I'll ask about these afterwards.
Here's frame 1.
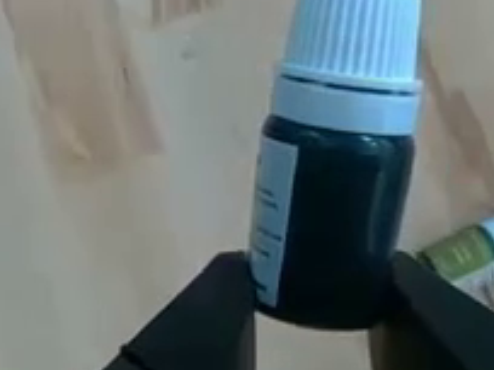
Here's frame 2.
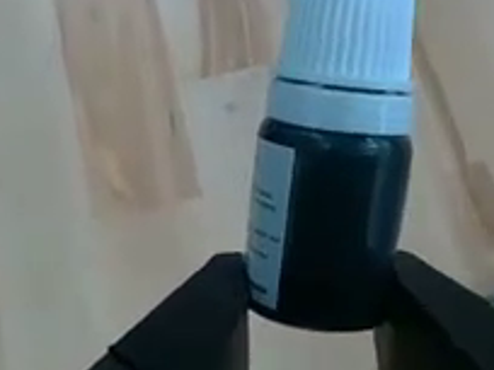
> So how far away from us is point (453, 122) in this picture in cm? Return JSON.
{"answer_cm": 30.9}
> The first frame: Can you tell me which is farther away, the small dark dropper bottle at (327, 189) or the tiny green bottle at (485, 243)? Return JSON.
{"answer": "tiny green bottle"}
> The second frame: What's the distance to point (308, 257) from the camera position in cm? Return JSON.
{"answer_cm": 9.0}
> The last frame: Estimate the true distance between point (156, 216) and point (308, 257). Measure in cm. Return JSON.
{"answer_cm": 22.1}
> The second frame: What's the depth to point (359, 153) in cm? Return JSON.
{"answer_cm": 8.7}
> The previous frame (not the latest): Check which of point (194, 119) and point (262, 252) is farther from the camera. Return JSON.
{"answer": "point (194, 119)"}
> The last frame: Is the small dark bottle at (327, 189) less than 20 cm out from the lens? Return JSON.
{"answer": true}
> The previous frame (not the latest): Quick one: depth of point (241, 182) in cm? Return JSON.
{"answer_cm": 28.4}
